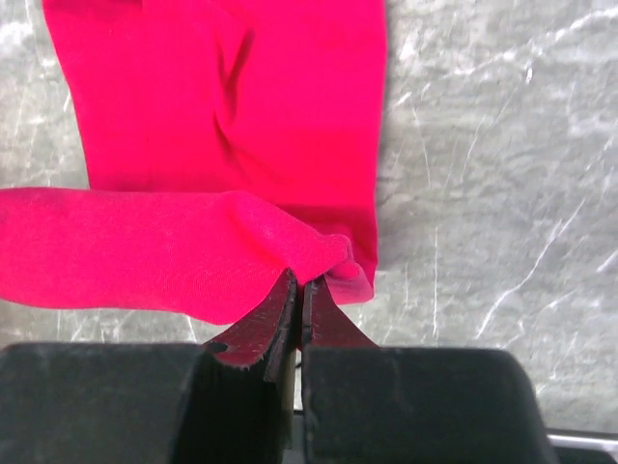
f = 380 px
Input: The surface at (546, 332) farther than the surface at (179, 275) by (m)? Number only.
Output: 0.146
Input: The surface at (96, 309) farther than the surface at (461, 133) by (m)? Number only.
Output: 0.052
